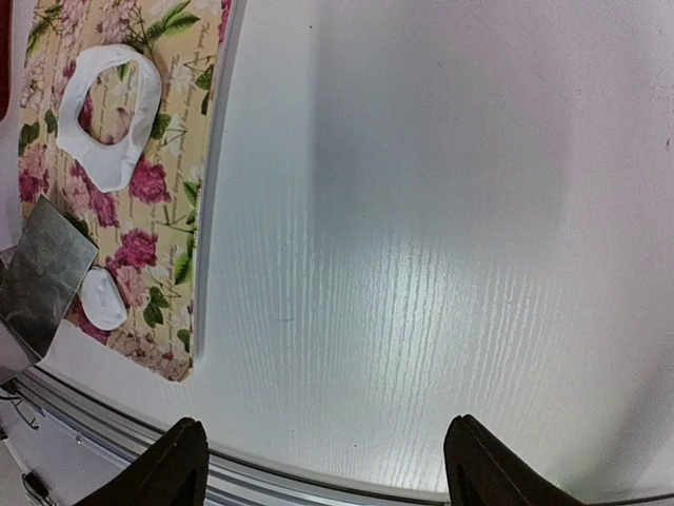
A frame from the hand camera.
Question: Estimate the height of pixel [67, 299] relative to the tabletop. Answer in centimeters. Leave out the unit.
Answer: 1.6

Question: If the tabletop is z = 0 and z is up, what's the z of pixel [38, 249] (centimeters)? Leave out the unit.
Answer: 2.2

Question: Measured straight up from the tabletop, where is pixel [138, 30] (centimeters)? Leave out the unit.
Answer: 0.0

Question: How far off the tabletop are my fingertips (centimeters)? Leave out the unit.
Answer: 10.1

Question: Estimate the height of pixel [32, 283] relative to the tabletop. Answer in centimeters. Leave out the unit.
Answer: 3.0

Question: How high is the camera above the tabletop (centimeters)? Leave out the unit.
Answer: 17.3

